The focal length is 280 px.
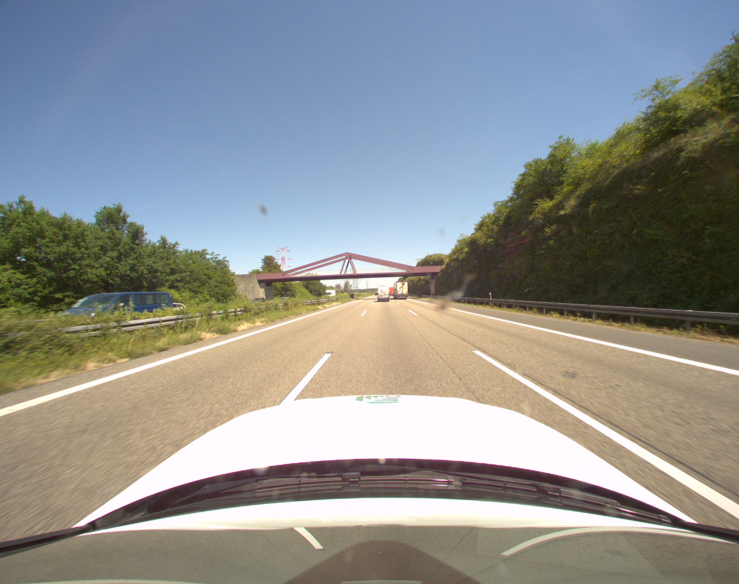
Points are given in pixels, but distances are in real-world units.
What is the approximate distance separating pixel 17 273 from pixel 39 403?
113 ft

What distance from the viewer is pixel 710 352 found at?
6.35m

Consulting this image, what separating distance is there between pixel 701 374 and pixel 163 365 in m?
10.5

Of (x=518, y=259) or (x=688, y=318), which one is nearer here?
(x=688, y=318)

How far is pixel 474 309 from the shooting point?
906 inches

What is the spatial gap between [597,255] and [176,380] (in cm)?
2084

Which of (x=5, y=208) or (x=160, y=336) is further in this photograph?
(x=5, y=208)

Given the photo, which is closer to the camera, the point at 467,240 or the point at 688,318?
the point at 688,318

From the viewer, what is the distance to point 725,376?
15.1ft

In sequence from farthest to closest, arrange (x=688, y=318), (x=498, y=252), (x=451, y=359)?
(x=498, y=252)
(x=688, y=318)
(x=451, y=359)

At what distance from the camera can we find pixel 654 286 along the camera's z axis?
1272cm

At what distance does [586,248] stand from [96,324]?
23.5 m

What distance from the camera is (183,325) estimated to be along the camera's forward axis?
10.7 m

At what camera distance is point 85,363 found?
238 inches

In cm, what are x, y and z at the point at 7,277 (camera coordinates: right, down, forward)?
(-3188, -108, 2398)

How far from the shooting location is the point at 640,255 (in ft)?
44.7

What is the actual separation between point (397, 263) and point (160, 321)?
59.2 meters

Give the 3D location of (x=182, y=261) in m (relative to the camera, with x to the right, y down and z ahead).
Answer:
(-30.89, -4.58, 44.50)

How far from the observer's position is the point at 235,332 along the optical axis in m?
11.5

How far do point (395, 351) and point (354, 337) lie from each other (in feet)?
9.46

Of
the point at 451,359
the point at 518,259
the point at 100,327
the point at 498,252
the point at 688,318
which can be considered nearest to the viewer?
the point at 451,359

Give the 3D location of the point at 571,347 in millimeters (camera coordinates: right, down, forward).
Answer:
(5132, 1465, 7221)

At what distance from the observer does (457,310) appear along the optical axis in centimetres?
2220
